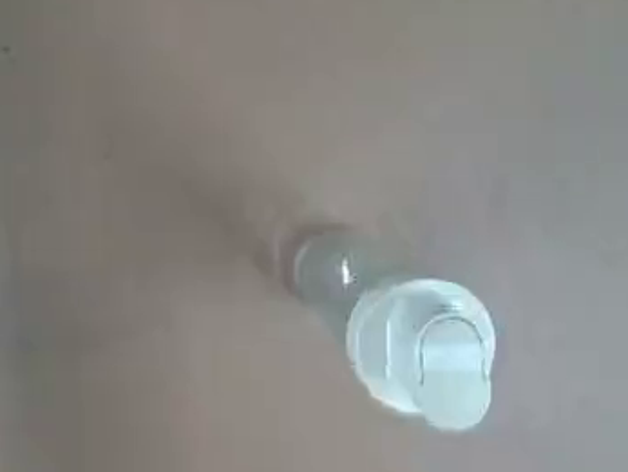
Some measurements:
For this image, determine the depth of the point at (505, 123). No need to be exact. -> Maybe 52 centimeters.
From the point at (2, 420), how far is the point at (388, 315)? No need to be exact. -> roughly 34 centimeters
How much distance separates the camera from the point at (189, 436)? No need to be exact. -> That's 51 centimeters.
So how far away from us is the point at (446, 111) in this picture? No need to be exact. -> Depth: 51 centimeters.
